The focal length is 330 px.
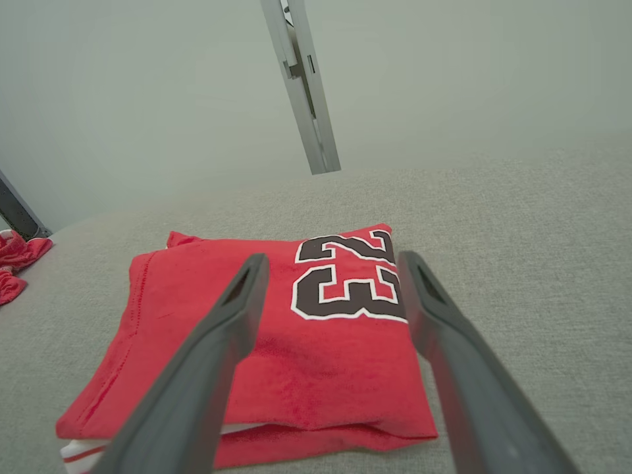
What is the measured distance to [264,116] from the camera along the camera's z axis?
774 millimetres

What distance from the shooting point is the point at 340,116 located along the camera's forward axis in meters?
0.741

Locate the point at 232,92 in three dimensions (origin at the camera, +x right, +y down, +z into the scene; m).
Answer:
(-0.194, -0.336, 0.753)

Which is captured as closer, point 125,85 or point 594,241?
point 594,241

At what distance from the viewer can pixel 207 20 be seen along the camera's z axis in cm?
67.4

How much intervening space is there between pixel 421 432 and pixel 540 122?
749 mm

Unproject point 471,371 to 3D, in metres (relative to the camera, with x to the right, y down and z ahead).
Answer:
(0.034, 0.029, 0.069)

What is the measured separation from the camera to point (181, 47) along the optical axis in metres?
0.716

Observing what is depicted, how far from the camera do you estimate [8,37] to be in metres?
0.766

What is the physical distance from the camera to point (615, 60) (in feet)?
1.897

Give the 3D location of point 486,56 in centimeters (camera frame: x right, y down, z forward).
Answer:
(33.3, -35.4, 61.9)

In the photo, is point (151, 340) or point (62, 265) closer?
point (151, 340)

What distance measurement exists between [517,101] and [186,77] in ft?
2.401

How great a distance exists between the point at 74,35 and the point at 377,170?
0.814 metres

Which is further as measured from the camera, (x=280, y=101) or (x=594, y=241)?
(x=280, y=101)

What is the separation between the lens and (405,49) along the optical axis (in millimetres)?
640

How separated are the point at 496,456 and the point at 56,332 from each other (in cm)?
39.4

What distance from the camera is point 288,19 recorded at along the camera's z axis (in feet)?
2.137

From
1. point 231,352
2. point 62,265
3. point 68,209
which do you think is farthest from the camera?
point 68,209

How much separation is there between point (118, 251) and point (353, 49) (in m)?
0.573

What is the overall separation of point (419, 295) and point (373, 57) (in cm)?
69.3

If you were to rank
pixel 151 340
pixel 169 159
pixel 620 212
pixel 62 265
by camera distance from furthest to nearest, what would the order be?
pixel 169 159 → pixel 62 265 → pixel 620 212 → pixel 151 340

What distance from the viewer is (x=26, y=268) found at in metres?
0.486
